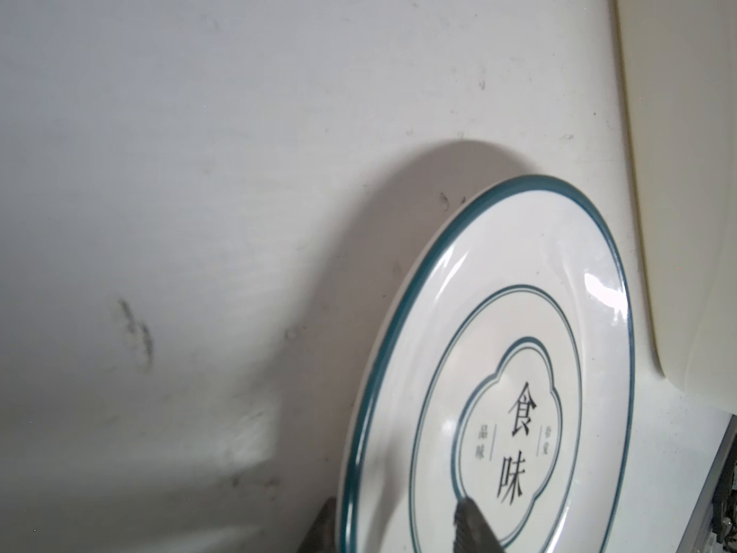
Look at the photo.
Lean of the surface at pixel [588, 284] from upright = 80°
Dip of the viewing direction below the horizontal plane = 56°
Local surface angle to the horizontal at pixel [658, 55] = 79°
